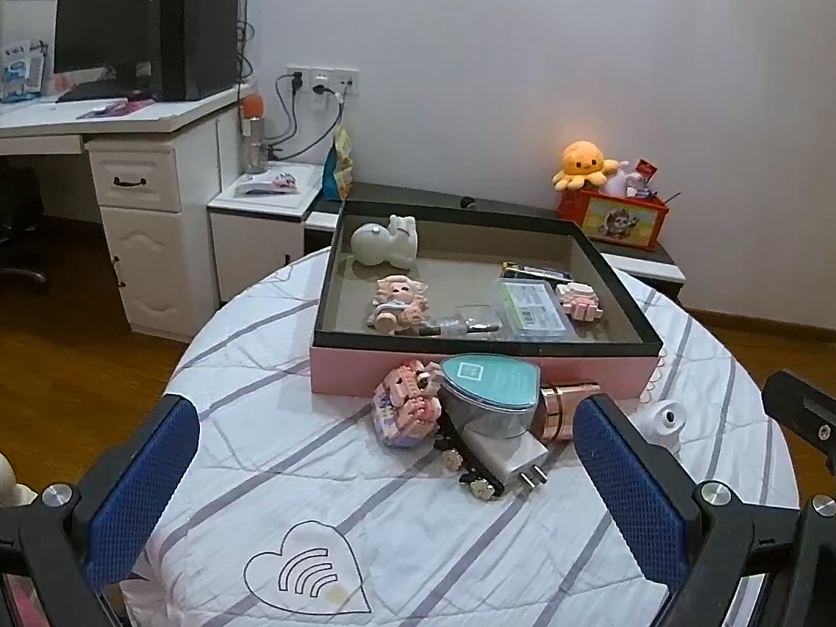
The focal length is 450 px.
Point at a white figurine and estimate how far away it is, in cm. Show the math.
Pixel: (374, 245)
Edge pixels: (351, 238), (417, 244)
Apparent size = sqrt((417 - 351)**2 + (244 - 238)**2) = 66 px
Actual size ~ 6.8 cm
Depth = focal length * actual size / apparent size = 450 * 6.8 / 66 = 46.4 cm
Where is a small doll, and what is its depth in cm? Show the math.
Pixel: (398, 305)
Edge pixels: (373, 299), (424, 312)
Apparent size = sqrt((424 - 373)**2 + (312 - 299)**2) = 53 px
Actual size ~ 4.4 cm
Depth = focal length * actual size / apparent size = 450 * 4.4 / 53 = 37.4 cm
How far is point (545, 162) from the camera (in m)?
1.433
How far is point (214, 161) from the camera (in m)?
1.260
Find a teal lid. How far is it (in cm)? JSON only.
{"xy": [501, 381], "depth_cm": 28.0}
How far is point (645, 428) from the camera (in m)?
0.258
